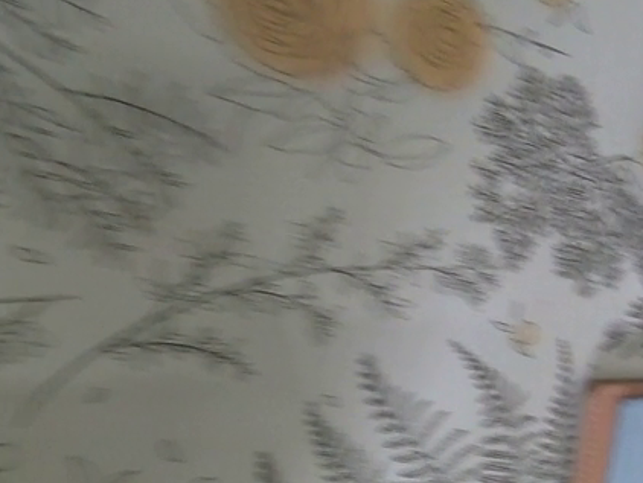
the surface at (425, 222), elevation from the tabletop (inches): 0.0
